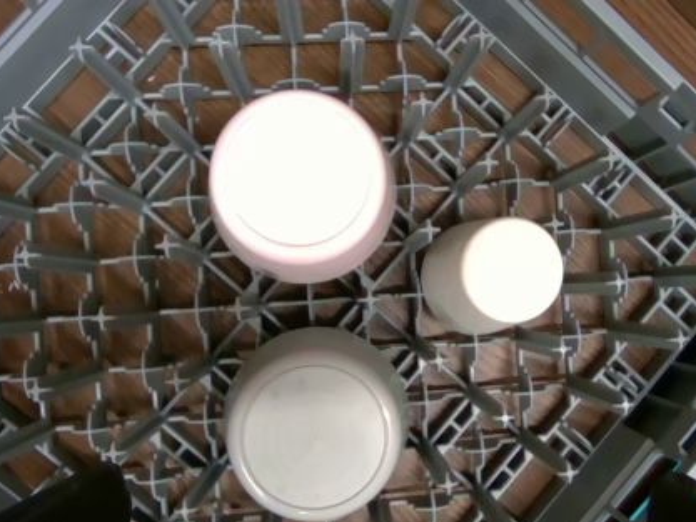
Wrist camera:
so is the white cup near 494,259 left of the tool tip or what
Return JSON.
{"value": false}
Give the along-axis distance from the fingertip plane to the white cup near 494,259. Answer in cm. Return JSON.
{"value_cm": 20.0}
